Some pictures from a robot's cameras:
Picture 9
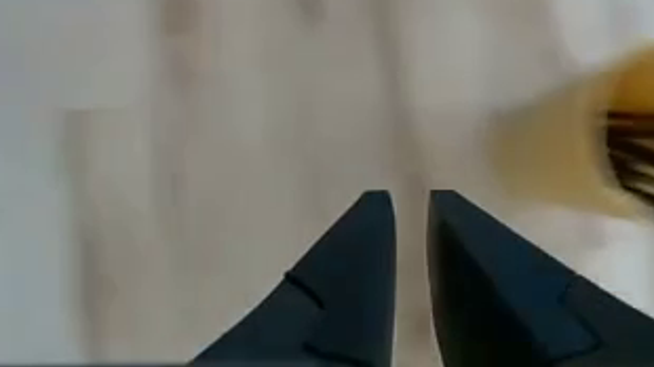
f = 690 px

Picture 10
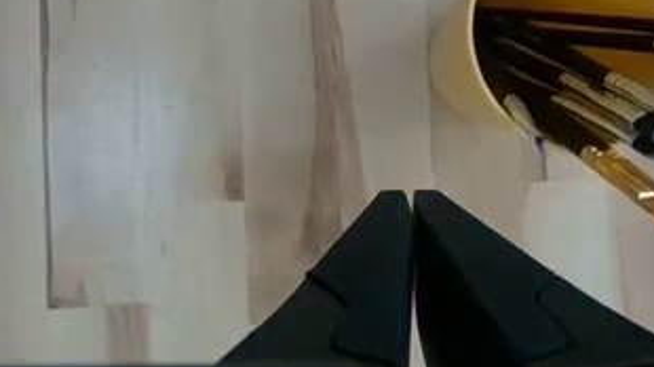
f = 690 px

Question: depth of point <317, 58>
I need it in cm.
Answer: 31.7 cm

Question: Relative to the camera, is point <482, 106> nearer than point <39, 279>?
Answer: yep

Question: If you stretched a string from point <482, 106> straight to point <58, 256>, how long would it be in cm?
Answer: 19.7 cm

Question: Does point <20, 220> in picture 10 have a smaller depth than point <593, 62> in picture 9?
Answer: yep

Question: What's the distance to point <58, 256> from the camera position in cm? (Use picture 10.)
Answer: 31.4 cm

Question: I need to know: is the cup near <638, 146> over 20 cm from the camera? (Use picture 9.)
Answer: yep

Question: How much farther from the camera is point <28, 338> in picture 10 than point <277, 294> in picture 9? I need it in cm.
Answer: 24.2 cm

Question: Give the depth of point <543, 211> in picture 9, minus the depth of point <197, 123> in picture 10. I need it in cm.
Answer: 6.9 cm

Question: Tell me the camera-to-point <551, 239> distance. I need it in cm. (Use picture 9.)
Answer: 38.5 cm

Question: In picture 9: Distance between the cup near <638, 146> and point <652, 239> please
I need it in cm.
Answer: 10.6 cm

